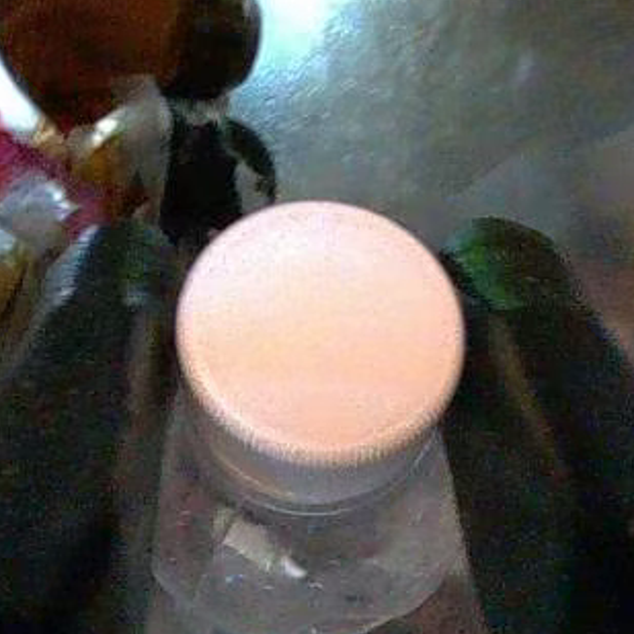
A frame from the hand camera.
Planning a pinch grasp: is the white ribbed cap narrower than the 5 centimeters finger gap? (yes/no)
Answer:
yes
